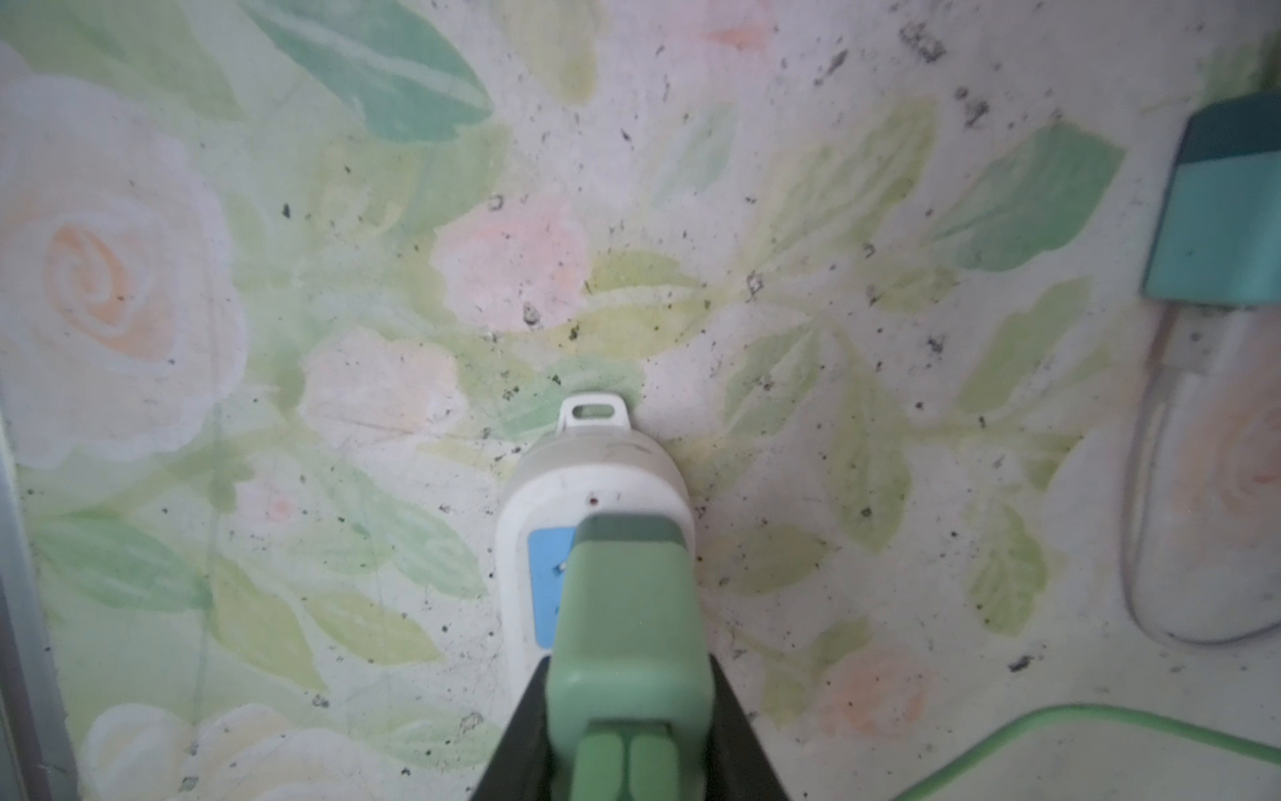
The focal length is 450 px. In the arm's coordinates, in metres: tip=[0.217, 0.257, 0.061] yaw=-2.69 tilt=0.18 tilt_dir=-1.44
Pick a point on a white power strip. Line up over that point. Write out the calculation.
White power strip: at (596, 471)
Going straight down, the gripper lands at: (614, 542)
Offset right in the picture ~ -0.005 m
Offset up in the picture ~ 0.035 m
Picture right, in the arm's axes = (cos(yaw), sin(yaw)) = (cos(-2.69), sin(-2.69)) = (-0.900, -0.436)
Picture up, in the arm's axes = (-sin(yaw), cos(yaw)) = (0.436, -0.900)
Move = offset right * picture right + offset up * picture up = -0.005 * (-0.900, -0.436) + 0.035 * (0.436, -0.900) = (0.020, -0.029) m
Goal = tip + move = (0.217, 0.257) + (0.020, -0.029) = (0.237, 0.228) m
Distance to move = sqrt(0.020**2 + (-0.029)**2) = 0.035 m
Lined up to begin with (within 0.02 m)? 0.035 >= 0.02, so no
